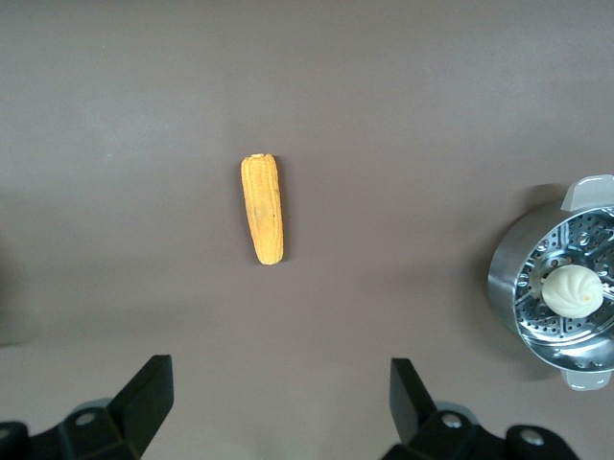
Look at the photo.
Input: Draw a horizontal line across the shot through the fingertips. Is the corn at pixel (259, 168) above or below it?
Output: above
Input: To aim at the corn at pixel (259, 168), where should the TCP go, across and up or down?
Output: left by 5.3 centimeters; up by 10.5 centimeters
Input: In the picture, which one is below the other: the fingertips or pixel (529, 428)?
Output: pixel (529, 428)
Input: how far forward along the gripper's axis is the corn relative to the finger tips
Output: 35.1 centimeters
